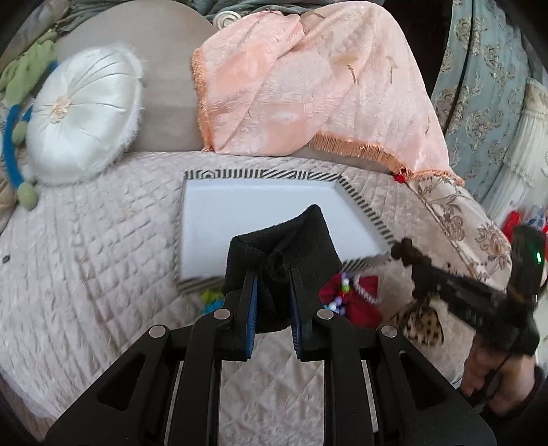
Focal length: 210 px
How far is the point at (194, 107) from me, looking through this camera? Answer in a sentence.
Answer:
The range from the camera to the point at (194, 107) is 45.9cm.
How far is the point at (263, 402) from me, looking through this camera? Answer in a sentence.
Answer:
The range from the camera to the point at (263, 402) is 15.1cm.
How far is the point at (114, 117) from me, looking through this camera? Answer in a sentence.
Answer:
The range from the camera to the point at (114, 117) is 31.5cm.
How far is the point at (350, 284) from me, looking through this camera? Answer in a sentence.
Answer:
The range from the camera to the point at (350, 284) is 23.5cm.
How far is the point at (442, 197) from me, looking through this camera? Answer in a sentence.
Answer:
The range from the camera to the point at (442, 197) is 52.9cm.
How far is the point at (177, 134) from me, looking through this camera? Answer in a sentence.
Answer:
The range from the camera to the point at (177, 134) is 49.7cm.
